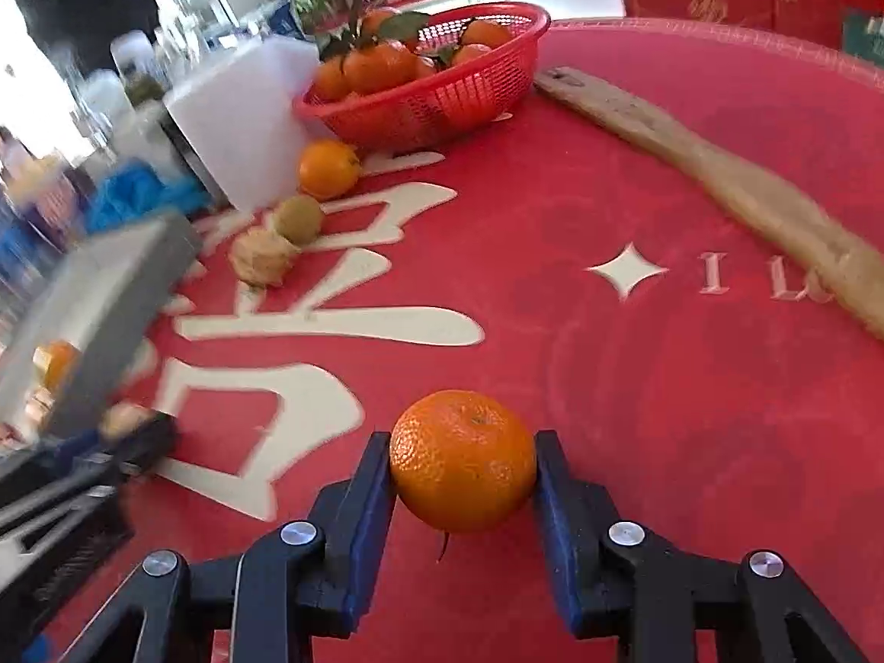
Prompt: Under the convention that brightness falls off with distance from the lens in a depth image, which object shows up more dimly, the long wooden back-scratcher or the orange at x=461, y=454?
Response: the long wooden back-scratcher

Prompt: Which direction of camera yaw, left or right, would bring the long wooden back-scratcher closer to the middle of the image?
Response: right

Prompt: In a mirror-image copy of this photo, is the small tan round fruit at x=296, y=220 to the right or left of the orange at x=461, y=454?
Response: right

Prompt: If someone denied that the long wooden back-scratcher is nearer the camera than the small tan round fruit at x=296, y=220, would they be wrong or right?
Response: wrong

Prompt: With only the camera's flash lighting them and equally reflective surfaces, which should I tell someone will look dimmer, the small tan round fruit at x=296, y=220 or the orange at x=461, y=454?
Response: the small tan round fruit

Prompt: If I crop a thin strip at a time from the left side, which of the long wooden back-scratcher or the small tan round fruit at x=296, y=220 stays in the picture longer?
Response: the long wooden back-scratcher

